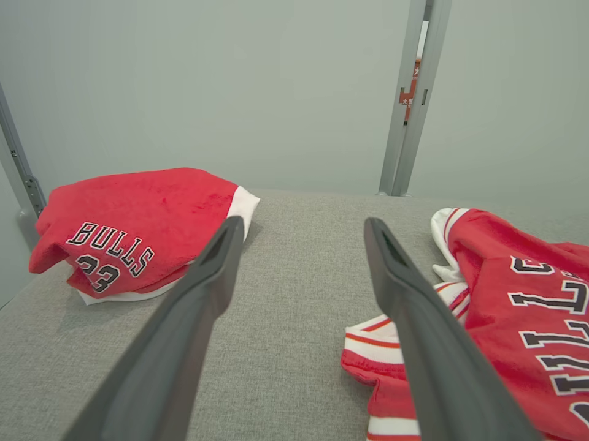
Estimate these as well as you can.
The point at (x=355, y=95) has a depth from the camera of 0.674 m.
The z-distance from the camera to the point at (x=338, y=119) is 0.702 m.
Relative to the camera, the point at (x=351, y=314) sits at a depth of 0.259 m.
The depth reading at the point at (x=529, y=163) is 0.725 m.
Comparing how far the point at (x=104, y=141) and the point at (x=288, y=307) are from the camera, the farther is the point at (x=104, y=141).
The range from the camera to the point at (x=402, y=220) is 0.398 m.
